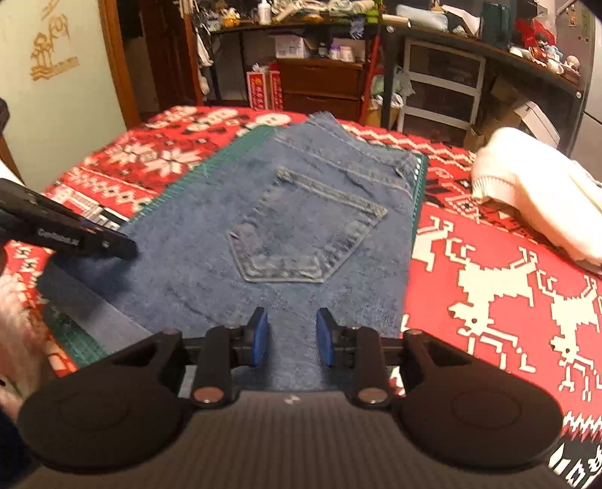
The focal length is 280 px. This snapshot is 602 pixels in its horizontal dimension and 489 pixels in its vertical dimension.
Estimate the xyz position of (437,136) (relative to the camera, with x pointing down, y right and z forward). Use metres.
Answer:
(-0.637, 0.863, 1.390)

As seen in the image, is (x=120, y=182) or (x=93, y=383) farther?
(x=120, y=182)

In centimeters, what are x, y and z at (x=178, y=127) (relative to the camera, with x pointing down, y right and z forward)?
(-24.7, -23.4, 51.7)

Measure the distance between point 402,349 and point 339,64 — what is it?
149.0 centimetres

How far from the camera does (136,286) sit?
215 millimetres

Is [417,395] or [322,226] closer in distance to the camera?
[417,395]

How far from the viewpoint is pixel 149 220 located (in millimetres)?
260

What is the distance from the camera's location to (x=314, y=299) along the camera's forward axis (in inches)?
7.57

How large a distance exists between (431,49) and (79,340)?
172.0 centimetres

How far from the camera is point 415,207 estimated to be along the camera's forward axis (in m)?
0.282

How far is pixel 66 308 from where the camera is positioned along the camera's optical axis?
0.184m

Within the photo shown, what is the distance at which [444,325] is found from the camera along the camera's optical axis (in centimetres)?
18.3

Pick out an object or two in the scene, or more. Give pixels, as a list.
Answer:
- cream sweater (534, 196)

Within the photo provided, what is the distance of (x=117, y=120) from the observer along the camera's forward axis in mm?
1190

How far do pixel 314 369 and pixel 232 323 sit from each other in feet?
0.212

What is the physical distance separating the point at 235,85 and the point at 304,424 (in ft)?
7.815

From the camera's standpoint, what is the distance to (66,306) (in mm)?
184

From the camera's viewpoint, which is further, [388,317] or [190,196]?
[190,196]
